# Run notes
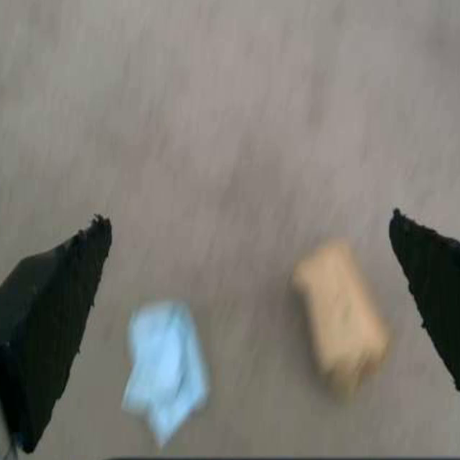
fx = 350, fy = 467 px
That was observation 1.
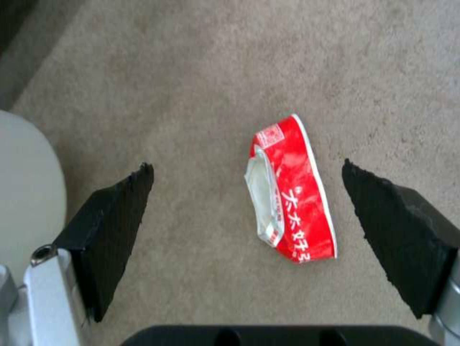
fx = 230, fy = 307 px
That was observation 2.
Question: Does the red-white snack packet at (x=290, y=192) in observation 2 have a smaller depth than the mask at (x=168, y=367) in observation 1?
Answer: Yes.

